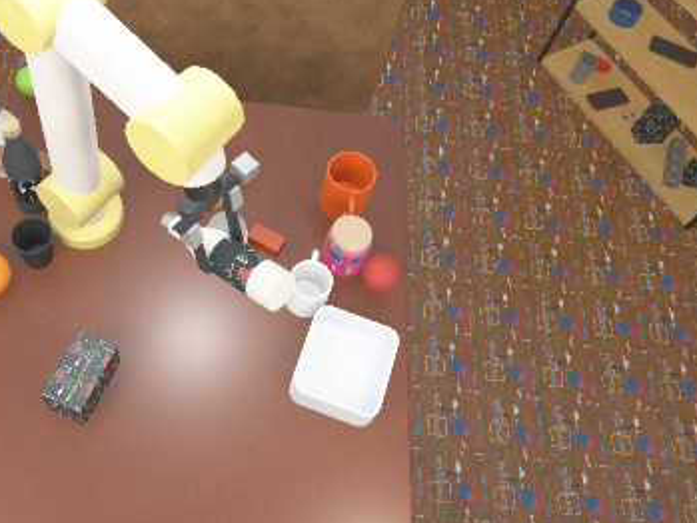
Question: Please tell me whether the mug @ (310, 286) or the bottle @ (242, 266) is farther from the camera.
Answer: The mug

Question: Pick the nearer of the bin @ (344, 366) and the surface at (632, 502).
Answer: The bin @ (344, 366)

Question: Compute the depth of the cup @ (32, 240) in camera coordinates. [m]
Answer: 1.31m

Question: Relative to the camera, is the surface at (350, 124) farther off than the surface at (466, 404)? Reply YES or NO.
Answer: NO

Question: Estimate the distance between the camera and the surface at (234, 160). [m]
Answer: 1.44m

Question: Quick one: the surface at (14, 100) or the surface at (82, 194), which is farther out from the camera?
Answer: The surface at (14, 100)

